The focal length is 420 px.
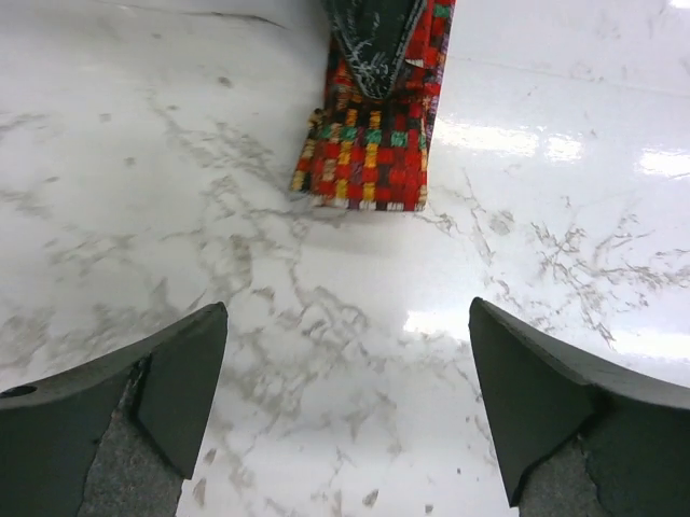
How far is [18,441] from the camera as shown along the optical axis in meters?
0.057

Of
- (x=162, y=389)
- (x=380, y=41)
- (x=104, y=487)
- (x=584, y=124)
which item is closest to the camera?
(x=104, y=487)

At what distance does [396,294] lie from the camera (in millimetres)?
221

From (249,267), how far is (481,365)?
4.89 inches

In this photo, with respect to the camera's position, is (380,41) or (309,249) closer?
(380,41)

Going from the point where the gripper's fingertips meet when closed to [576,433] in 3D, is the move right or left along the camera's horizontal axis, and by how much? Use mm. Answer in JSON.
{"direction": "right", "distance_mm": 44}

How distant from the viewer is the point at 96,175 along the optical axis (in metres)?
0.203

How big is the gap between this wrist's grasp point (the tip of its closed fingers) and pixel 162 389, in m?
0.067

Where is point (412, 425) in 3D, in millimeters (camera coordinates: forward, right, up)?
(229, 33, -90)

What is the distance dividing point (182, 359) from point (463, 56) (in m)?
0.192

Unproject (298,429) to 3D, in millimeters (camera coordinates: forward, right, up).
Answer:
(224, -28, -90)

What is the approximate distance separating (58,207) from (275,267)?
108mm

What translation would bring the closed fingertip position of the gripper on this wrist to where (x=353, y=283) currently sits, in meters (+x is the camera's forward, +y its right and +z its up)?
(0.069, 0.003, 0.006)

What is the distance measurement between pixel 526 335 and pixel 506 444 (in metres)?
0.032

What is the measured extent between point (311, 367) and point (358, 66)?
14.8 centimetres

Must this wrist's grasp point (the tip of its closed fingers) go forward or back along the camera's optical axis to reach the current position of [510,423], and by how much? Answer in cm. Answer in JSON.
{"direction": "back", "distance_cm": 3.7}

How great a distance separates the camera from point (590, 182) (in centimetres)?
22.4

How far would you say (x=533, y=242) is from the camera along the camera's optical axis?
0.737 ft

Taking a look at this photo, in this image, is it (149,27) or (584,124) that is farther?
(584,124)

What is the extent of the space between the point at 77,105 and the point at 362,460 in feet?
0.754

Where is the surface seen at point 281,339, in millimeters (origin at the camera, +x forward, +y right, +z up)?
(218, -36, -41)

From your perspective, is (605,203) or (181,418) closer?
(181,418)

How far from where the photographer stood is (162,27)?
7.80 inches

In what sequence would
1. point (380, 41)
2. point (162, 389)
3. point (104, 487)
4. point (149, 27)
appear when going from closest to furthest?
point (104, 487) < point (162, 389) < point (380, 41) < point (149, 27)

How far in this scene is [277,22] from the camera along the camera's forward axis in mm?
202

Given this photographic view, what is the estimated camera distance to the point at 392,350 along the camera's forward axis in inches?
8.82

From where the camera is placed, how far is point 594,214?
226 mm
